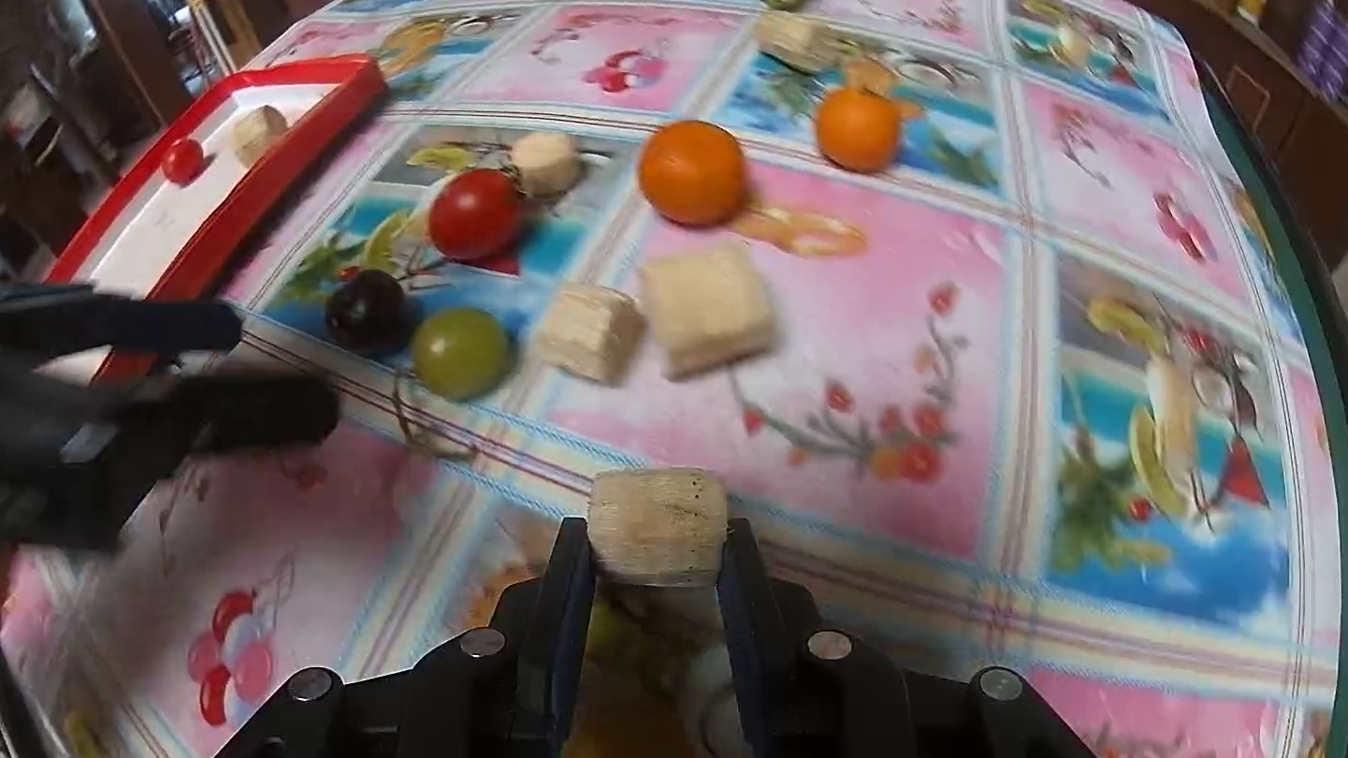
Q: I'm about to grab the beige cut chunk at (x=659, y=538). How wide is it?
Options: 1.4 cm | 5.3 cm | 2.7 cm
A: 2.7 cm
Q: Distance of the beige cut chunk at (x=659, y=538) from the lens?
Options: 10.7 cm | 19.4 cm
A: 10.7 cm
